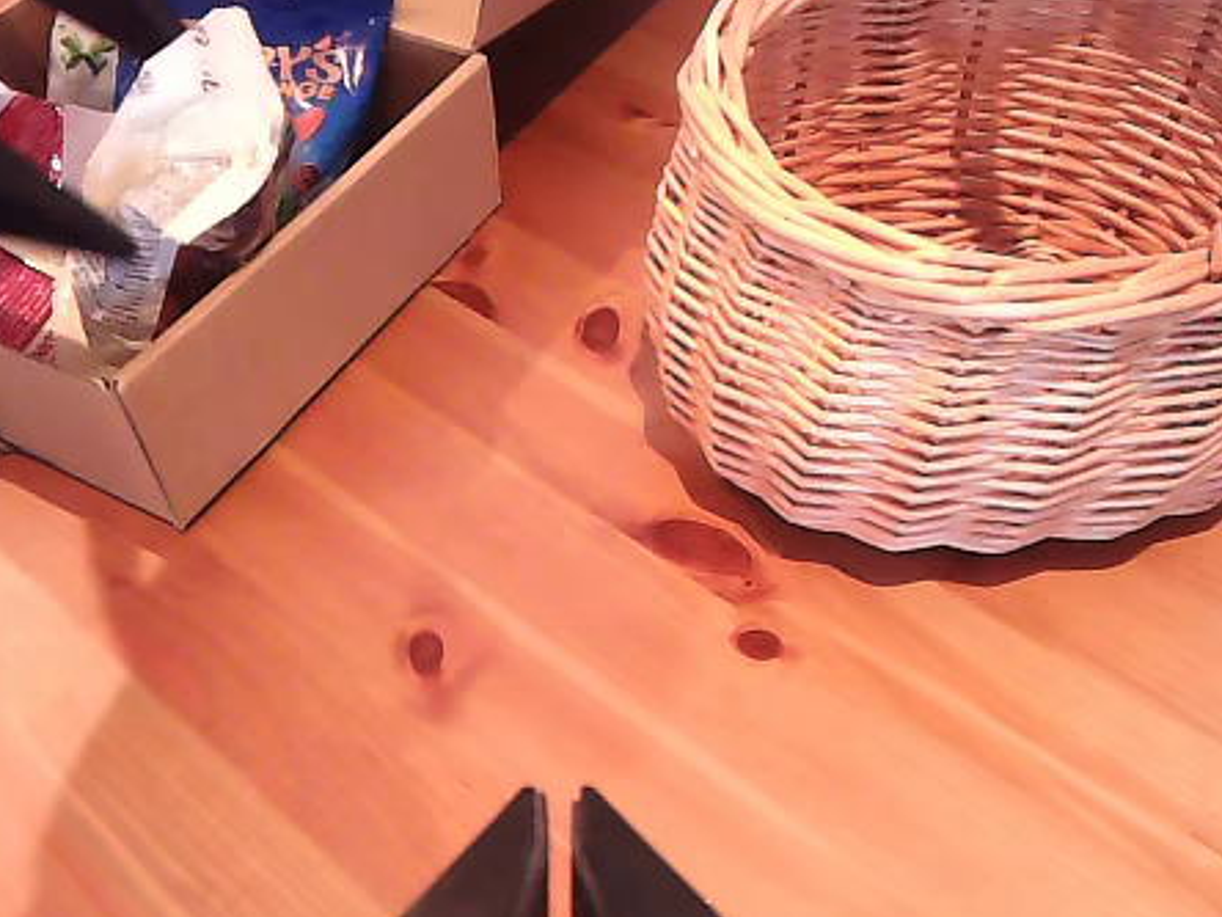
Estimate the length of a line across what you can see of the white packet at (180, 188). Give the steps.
Physical size ~ 5.8 cm
Opposite edges: (111, 119), (245, 254)
Apparent size = sqrt((245 - 111)**2 + (254 - 119)**2) = 190 px
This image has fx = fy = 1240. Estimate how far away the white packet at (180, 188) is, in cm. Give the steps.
Depth = focal length * physical size / apparent size = 1240 * 5.8 / 190 = 37.9 cm
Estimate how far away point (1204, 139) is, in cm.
41.6
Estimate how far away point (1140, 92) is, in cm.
42.2
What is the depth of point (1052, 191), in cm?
45.6
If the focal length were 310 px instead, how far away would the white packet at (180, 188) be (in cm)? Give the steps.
Depth = focal length * physical size / apparent size = 310 * 5.8 / 190 = 9.5 cm
